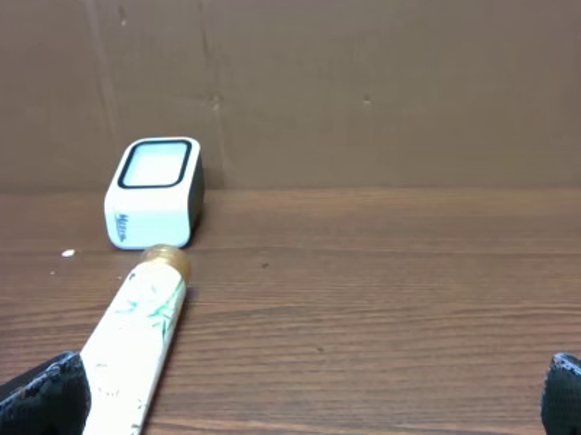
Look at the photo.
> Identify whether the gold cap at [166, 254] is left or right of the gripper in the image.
left
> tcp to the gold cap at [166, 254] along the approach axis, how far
0.294 metres
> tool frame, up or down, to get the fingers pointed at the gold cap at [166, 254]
down
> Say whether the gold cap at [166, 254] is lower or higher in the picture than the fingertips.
higher
